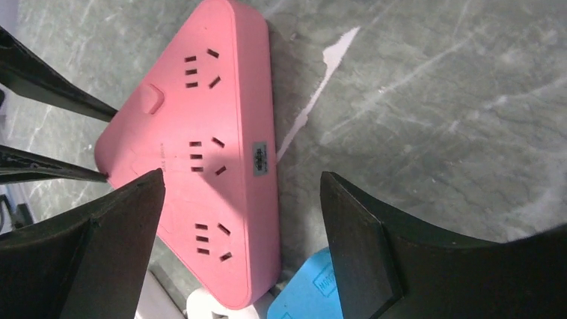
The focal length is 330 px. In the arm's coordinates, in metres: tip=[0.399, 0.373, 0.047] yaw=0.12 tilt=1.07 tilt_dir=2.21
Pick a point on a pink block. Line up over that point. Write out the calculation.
Pink block: pixel (224, 147)
Going straight down, the gripper lands at: (244, 178)
Error right in the image: about -0.008 m
Error up in the image: about 0.014 m
Image right, in the arm's axes = (cos(yaw), sin(yaw)) = (cos(0.12), sin(0.12)) = (0.993, 0.120)
Image up, in the arm's axes = (-sin(yaw), cos(yaw)) = (-0.120, 0.993)
Move = error right * image right + error up * image up = -0.008 * (0.993, 0.120) + 0.014 * (-0.120, 0.993) = (-0.010, 0.013) m
New position = tip + move = (0.399, 0.373) + (-0.010, 0.013) = (0.389, 0.386) m
Distance to move = sqrt((-0.010)^2 + 0.013^2) = 0.016 m
Lined up already (within 0.02 m)? 0.016 < 0.02, so yes
